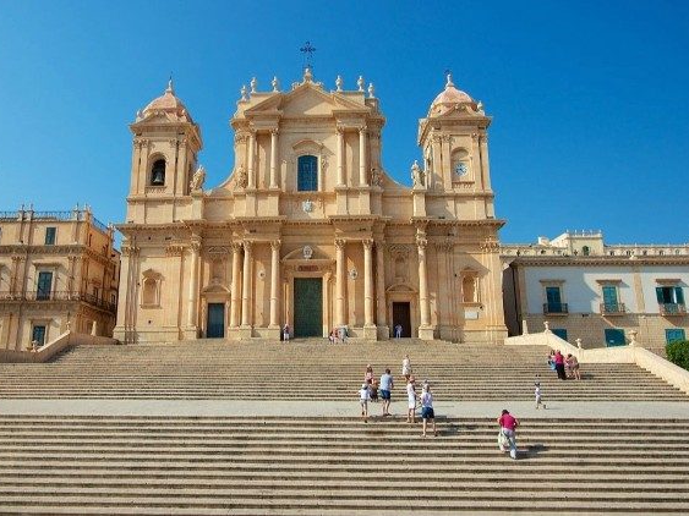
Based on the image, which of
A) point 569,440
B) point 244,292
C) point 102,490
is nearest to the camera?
point 102,490

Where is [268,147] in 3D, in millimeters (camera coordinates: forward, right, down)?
(34783, -4414, -6427)

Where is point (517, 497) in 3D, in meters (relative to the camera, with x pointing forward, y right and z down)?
(11.09, 3.09, 4.30)

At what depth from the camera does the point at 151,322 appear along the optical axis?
108 feet

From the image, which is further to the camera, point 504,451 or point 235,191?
point 235,191

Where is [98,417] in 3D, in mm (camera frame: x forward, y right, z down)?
(13941, -5823, 3780)

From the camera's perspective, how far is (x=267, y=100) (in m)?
34.7

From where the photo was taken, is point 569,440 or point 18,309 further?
point 18,309

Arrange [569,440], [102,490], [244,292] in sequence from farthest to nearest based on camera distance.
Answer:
[244,292] > [569,440] > [102,490]

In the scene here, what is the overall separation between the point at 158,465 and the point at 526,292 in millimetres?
29785

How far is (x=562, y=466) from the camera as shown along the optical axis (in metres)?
12.2

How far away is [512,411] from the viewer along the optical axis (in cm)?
1613

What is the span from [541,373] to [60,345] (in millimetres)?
20170

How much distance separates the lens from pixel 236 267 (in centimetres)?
3277

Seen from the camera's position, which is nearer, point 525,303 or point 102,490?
point 102,490

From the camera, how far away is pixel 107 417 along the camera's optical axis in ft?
45.7

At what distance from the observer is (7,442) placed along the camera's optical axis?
1276 centimetres

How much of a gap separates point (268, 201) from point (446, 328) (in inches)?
471

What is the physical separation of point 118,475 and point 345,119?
2668 cm

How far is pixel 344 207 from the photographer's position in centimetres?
3317

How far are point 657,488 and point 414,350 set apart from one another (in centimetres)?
1571

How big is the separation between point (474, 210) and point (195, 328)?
16843 millimetres

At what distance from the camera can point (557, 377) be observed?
2176 centimetres
